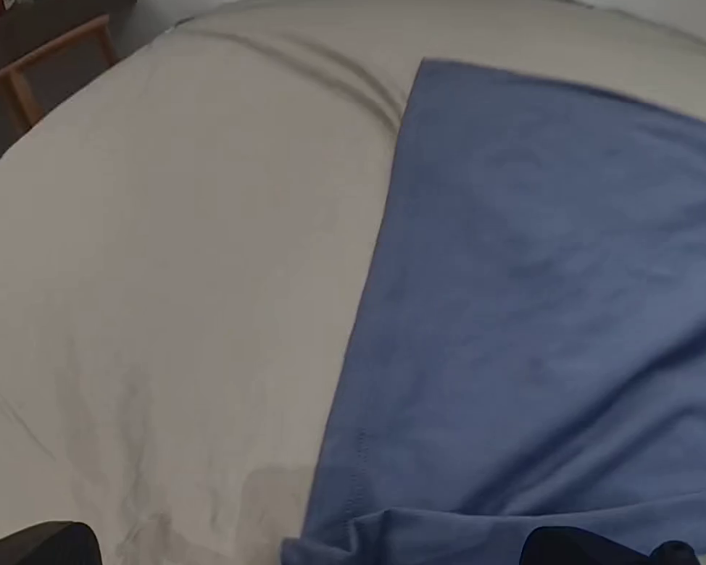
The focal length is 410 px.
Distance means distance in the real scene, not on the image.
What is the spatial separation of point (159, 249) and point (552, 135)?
0.331 metres

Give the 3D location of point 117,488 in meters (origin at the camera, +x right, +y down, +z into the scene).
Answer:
(-0.104, 0.089, 0.146)

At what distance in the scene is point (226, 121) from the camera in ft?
1.286

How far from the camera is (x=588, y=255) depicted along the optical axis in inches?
8.91

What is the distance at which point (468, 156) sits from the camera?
304 millimetres

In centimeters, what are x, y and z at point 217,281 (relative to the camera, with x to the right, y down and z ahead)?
(-7.8, -0.2, 23.0)

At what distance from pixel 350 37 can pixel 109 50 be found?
2.848ft

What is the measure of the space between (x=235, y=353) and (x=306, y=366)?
0.123ft

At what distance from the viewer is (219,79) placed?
0.500 m

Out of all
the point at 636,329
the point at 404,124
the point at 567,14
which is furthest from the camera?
the point at 567,14

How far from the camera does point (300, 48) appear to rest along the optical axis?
1.839 feet

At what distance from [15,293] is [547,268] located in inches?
14.51

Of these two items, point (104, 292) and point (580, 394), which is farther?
point (104, 292)

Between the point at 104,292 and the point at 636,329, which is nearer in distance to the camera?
the point at 636,329

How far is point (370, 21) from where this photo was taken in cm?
66.0

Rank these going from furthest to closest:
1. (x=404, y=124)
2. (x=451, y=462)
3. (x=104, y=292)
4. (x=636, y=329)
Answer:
(x=404, y=124) > (x=104, y=292) > (x=636, y=329) > (x=451, y=462)

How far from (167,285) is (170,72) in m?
0.529

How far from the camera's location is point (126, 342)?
0.204 m

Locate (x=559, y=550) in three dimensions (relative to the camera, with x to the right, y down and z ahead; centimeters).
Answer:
(4.7, 5.5, 6.9)

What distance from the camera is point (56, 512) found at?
0.135 meters

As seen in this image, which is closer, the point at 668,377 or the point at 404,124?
the point at 668,377

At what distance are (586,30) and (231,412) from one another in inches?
36.64

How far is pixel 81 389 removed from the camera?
18.3 centimetres
